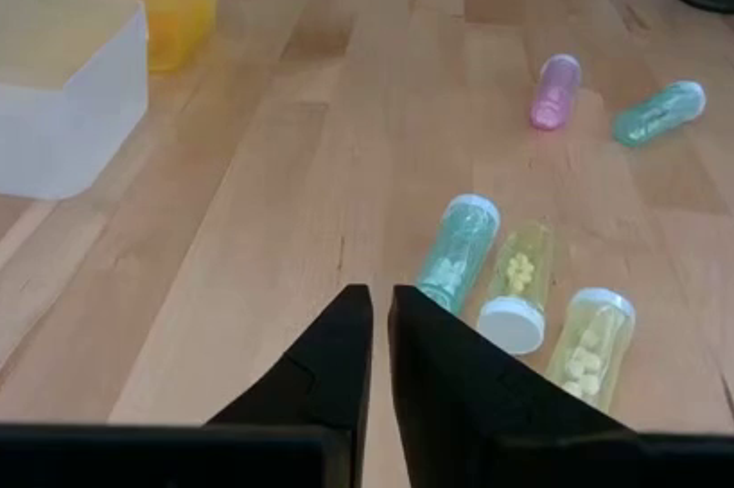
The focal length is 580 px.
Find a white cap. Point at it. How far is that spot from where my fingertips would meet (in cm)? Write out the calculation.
Where the fingertips would meet: at (380, 315), depth ≈ 11.0 cm
White cap: at (510, 323), depth ≈ 24.1 cm
Ahead = object depth - fingertip depth = 24.1 - 11.0 = 13.1 cm
Right of the fingertips ≈ 6.6 cm
Down from the fingertips ≈ 2.7 cm
Distance = sqrt(ahead^2 + right^2 + down^2) = sqrt(13.1^2 + 6.6^2 + 2.7^2) = 14.9 cm
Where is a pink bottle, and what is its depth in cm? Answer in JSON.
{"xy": [559, 85], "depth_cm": 39.2}
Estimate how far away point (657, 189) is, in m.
0.345
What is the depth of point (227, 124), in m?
0.385
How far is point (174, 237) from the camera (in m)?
0.301
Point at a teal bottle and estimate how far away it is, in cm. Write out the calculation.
Location: (673, 106)
Edges: (614, 136), (702, 92)
Apparent span = sqrt((702 - 614)^2 + (136 - 92)^2) = 98 px
True span ≈ 6.3 cm
Distance = focal length * true span / apparent span = 580 * 6.3 / 98 = 37.3 cm
